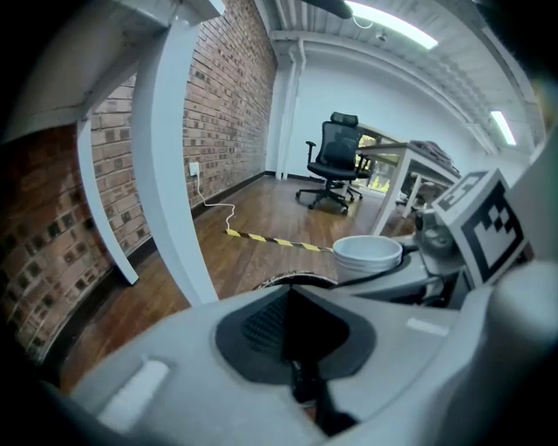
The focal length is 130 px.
1. Estimate how far from the lens the point at x=322, y=197 is. (in inches)
56.0 in
2. What's the depth to the point at x=344, y=192? (in inches)
70.6 in
3. the camera and the point at x=360, y=293 more than 1.6 in apart? Reply YES or NO.
YES
4. Please compute the straight-line distance between the point at x=360, y=293 and the point at x=276, y=106. (in inches)
112.6 in
5. How far would I have to move to get from the point at x=322, y=197 to the point at x=344, y=192 in a straight line? (in inches)
23.7 in
6. Estimate depth: the point at x=276, y=106. (in inches)
76.8 in
